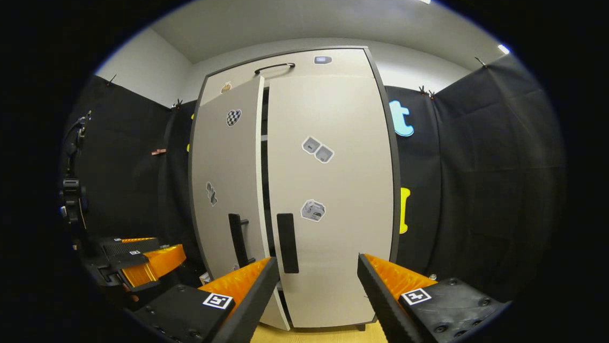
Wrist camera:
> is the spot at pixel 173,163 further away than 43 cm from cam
yes
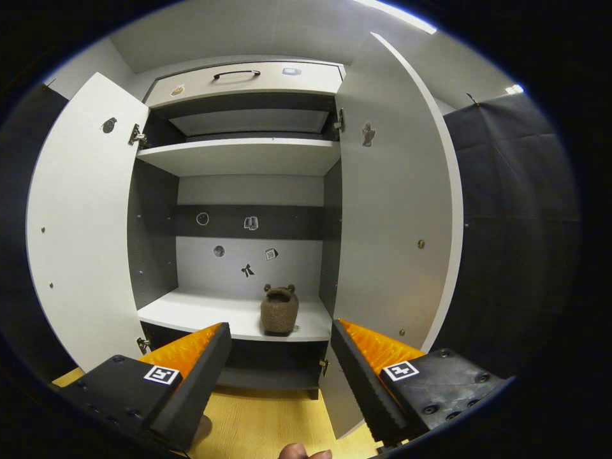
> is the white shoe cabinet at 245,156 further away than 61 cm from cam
no
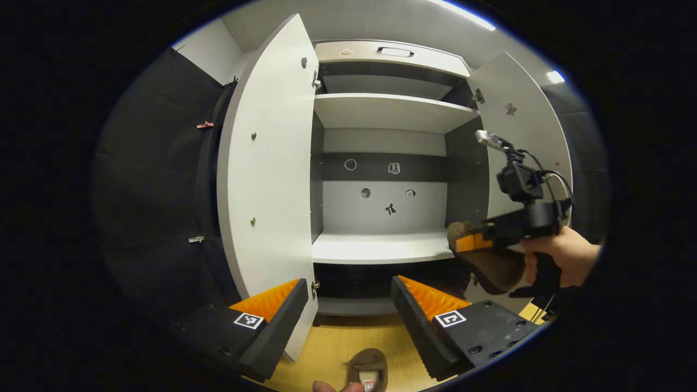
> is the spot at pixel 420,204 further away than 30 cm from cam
yes
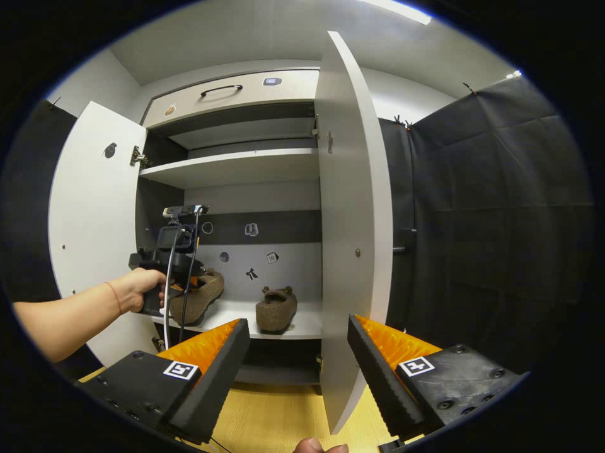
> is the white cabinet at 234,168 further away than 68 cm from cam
no
